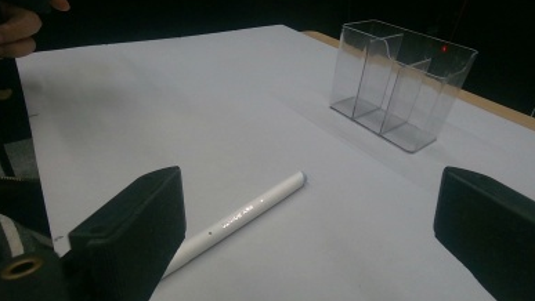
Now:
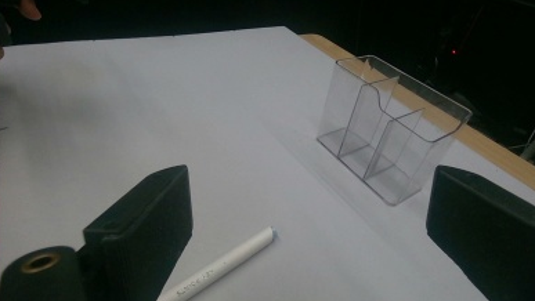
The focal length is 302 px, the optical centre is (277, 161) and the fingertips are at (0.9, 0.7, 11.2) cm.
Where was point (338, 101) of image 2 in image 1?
[344, 78]
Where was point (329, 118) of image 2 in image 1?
[338, 90]
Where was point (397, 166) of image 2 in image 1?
[409, 123]
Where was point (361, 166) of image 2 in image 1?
[375, 124]
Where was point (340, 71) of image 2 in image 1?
[348, 34]
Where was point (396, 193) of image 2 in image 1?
[413, 143]
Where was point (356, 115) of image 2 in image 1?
[363, 85]
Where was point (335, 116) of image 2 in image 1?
[343, 88]
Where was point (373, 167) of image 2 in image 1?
[387, 125]
